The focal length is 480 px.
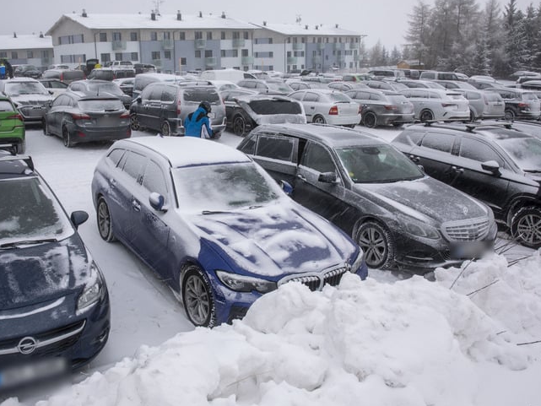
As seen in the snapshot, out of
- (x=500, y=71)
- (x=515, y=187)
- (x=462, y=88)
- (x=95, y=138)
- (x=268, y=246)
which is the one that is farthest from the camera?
(x=500, y=71)

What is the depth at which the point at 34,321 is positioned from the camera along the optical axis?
366 cm

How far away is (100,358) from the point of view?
14.4 feet

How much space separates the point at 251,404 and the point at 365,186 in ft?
15.1

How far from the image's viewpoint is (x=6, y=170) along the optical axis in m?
5.33

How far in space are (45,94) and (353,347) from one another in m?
15.6

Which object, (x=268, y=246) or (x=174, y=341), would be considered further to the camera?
(x=268, y=246)

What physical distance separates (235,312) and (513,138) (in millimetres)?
6962

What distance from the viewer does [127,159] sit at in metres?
6.80

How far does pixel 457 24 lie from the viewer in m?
66.0

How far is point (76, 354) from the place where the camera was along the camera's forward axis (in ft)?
12.8

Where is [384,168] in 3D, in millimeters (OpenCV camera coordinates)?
(1777, -548, 7648)

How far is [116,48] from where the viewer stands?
2417 inches

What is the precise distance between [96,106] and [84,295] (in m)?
9.87

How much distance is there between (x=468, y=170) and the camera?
29.0 feet

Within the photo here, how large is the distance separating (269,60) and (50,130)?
66.0 meters

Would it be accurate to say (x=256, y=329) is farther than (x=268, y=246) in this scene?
No

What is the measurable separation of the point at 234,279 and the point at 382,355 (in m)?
1.67

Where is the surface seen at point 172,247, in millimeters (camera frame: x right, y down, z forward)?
(-1091, 497, 5240)

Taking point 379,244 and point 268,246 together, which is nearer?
point 268,246

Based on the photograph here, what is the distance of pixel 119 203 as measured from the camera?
648 cm

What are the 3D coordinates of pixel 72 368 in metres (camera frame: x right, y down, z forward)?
(-1.65, 1.38, 3.88)

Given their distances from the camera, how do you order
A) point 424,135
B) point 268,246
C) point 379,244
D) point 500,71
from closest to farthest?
point 268,246
point 379,244
point 424,135
point 500,71
